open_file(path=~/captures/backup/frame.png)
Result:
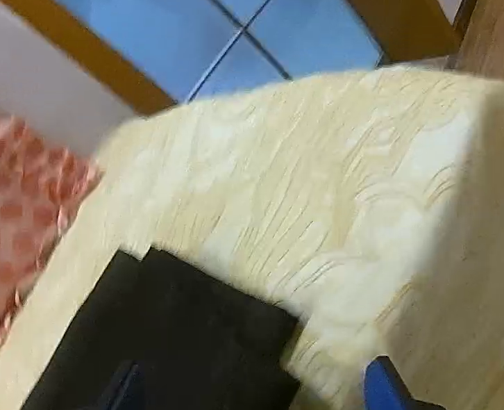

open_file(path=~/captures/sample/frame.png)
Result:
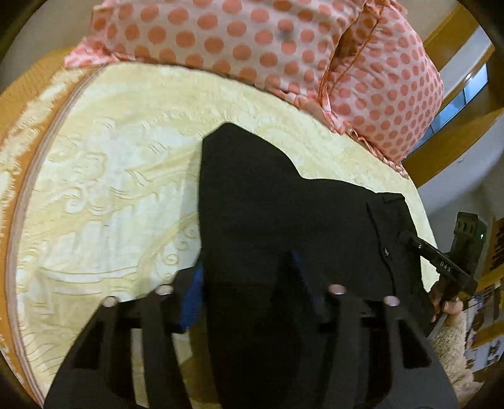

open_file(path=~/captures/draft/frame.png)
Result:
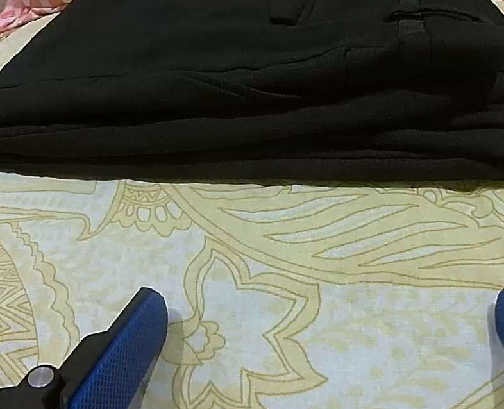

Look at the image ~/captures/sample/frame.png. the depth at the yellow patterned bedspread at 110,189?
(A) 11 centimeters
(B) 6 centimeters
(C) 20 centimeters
A
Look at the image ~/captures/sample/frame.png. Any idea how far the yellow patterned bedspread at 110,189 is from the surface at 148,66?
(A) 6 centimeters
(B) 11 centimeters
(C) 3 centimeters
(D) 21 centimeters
D
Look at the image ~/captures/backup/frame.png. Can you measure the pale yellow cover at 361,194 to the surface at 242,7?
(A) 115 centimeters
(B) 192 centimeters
A
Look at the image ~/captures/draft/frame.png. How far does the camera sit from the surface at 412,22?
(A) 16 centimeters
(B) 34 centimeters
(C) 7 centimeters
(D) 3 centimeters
A
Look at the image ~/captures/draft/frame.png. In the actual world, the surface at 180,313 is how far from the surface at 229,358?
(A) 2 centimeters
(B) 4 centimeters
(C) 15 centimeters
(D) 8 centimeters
A
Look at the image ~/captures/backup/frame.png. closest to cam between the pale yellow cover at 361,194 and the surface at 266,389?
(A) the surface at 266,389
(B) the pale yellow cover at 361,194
A
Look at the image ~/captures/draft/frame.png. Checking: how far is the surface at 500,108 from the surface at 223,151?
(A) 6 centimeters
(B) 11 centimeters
B
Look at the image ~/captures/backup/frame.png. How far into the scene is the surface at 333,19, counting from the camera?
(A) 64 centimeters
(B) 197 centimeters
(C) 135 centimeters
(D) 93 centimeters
C
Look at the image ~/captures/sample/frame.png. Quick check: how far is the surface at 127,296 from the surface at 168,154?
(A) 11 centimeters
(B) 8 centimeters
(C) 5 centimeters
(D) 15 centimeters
A
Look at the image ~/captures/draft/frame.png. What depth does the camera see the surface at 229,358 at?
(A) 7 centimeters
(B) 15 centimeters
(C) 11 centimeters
C
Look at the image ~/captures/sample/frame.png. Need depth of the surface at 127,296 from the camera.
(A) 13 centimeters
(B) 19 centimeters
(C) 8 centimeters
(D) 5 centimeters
C
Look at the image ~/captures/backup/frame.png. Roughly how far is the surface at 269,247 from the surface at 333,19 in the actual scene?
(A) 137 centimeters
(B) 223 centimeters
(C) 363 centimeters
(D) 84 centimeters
A
